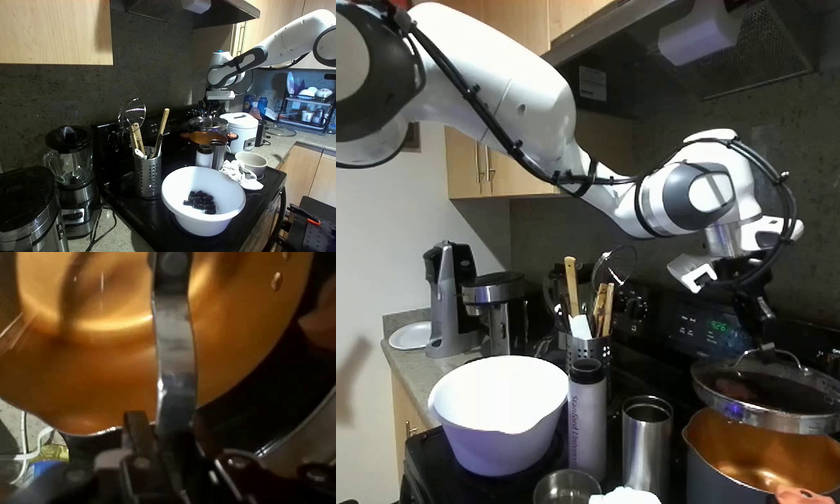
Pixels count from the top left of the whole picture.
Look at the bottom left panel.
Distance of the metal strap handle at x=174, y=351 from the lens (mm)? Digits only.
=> 158
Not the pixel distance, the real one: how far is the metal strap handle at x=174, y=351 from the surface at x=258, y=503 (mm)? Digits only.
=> 65
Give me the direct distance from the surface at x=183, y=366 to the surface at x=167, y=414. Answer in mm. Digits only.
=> 16
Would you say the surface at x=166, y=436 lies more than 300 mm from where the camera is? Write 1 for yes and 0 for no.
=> 0
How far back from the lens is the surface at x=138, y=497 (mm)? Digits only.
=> 104
